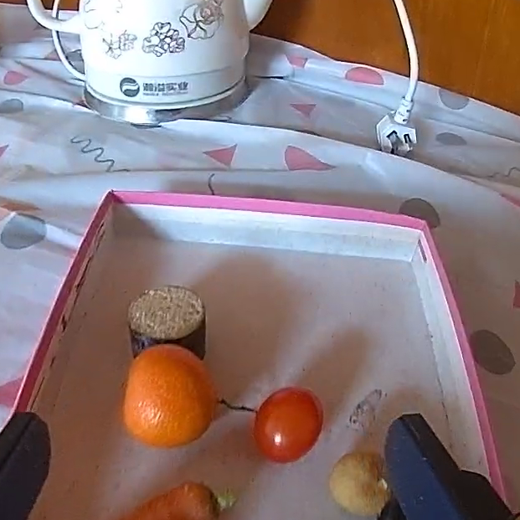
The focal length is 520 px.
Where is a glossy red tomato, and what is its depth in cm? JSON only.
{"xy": [288, 424], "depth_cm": 19.1}
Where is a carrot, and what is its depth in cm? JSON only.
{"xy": [167, 517], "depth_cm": 16.6}
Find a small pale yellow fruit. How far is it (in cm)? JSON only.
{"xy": [357, 482], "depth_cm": 17.7}
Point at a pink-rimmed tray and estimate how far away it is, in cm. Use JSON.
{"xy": [454, 335], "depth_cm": 22.8}
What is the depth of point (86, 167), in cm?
36.3
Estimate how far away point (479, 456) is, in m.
0.18
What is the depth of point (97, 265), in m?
0.28
